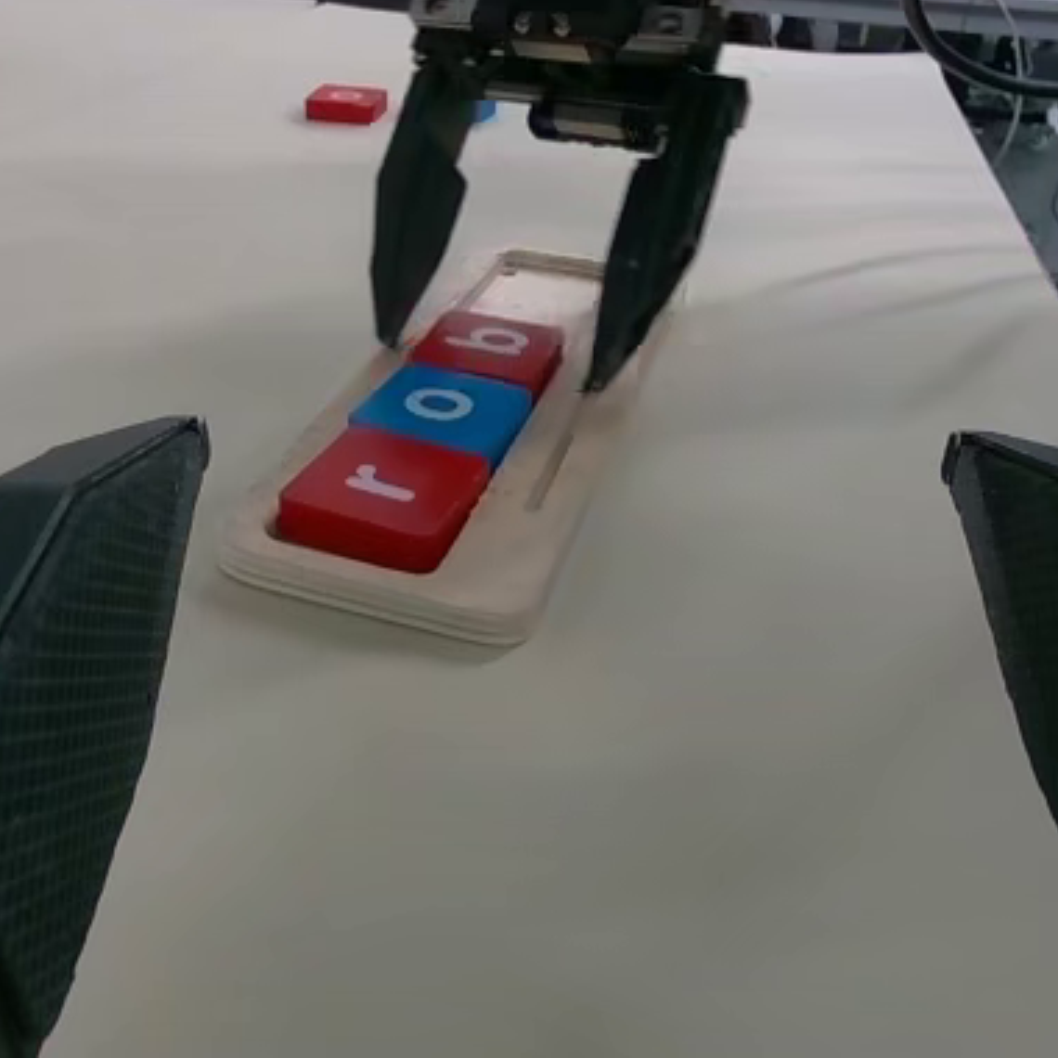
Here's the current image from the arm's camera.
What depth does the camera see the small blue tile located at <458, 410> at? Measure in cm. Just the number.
22.4
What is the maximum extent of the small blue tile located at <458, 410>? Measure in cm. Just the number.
3.0
